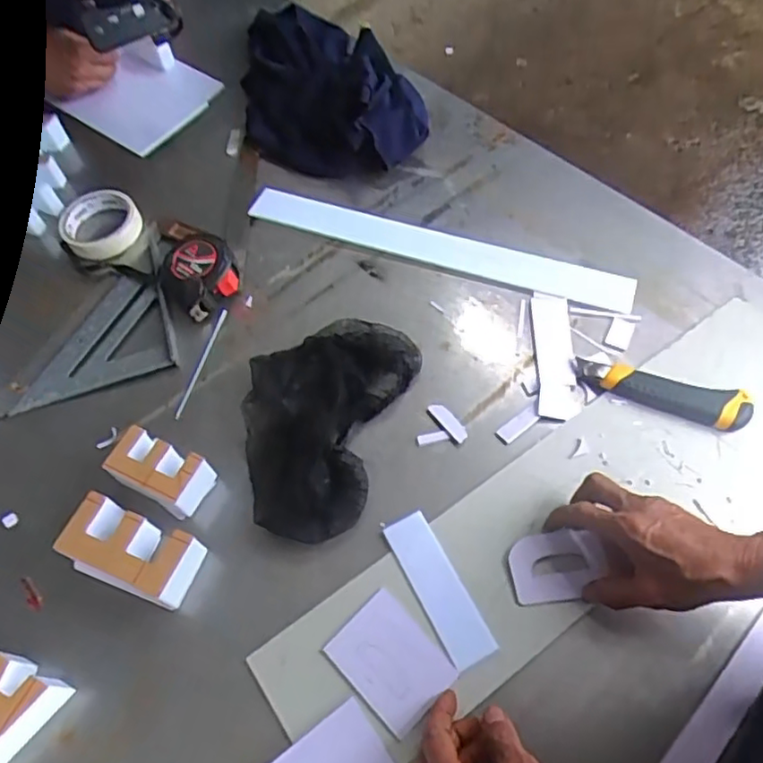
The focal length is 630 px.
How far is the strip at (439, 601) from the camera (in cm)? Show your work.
Endpoints: (399, 520), (479, 661)
Real span ≈ 14.0 cm
Span in pixels = √((479 − 399)² + (661 − 520)²) = 162 px
Distance from the camera = focal length × real span / span in pixels = 630 × 14.0 / 162 = 54.4 cm
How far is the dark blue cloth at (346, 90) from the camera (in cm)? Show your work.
Endpoints: (245, 109), (427, 109)
Real span ≈ 24.6 cm
Span in pixels = 427 − 245 = 182 px
Distance from the camera = focal length × real span / span in pixels = 630 × 24.6 / 182 = 85.2 cm
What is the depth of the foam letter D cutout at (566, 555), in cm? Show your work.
Endpoints: (508, 566), (605, 566)
Real span ≈ 8.3 cm
Span in pixels = 605 − 508 = 97 px
Distance from the camera = focal length × real span / span in pixels = 630 × 8.3 / 97 = 53.9 cm
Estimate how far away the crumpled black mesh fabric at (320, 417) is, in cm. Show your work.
Endpoints: (332, 322), (332, 538)
Real span ≈ 21.3 cm
Span in pixels = 538 − 322 = 216 px
Distance from the camera = focal length × real span / span in pixels = 630 × 21.3 / 216 = 62.1 cm
